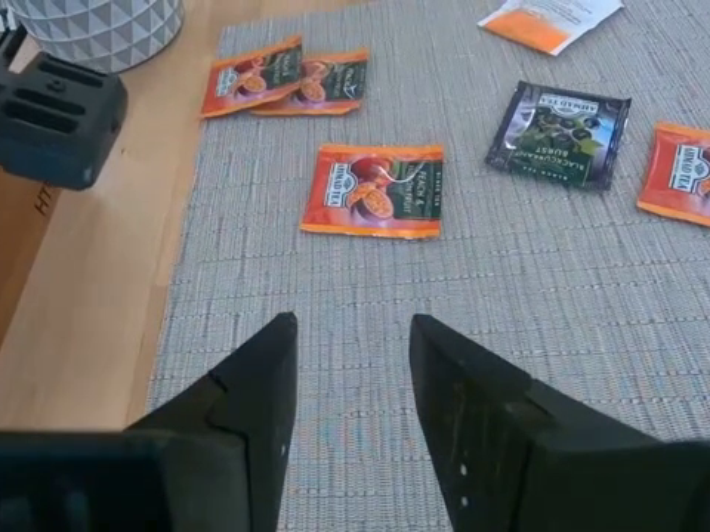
Q1. Of the spot at (124,411) and the spot at (664,80), which lies nearer to the camera?
A1. The spot at (124,411) is closer.

Q2. The grey woven mat at (577,340) — depth? In inches, please.
A2. Roughly 8.9 in.

Q3. Tell me which of the spot at (644,157) and the spot at (249,111) sits nearer to the lens.
A3. The spot at (644,157) sits closer.

Q4. distance from camera to the spot at (296,48)? In inches, please.
A4. The camera is 14.1 in from the spot at (296,48).

